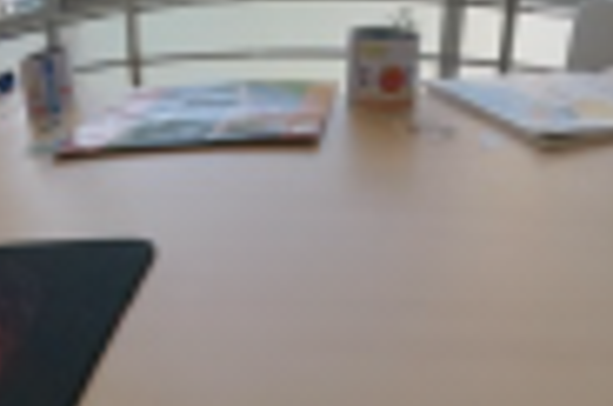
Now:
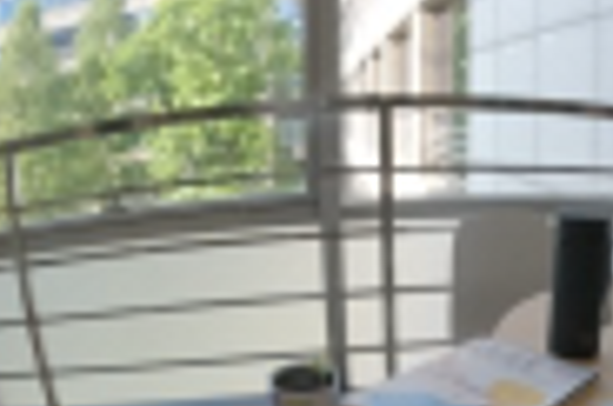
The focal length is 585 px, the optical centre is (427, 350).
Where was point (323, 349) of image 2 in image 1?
hidden
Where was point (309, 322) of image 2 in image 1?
hidden
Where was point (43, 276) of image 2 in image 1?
[152, 20]
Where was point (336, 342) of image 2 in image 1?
hidden
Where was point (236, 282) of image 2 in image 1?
hidden
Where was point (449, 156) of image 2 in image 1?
out of view
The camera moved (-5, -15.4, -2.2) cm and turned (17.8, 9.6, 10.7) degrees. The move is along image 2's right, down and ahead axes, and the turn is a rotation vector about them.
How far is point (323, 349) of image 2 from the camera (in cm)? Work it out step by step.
Same point in image 1: hidden, so can't triangulate
Depth by eye ≈ 204.1 cm
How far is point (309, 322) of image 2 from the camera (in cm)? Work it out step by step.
Same point in image 1: hidden, so can't triangulate
Depth by eye ≈ 199.9 cm
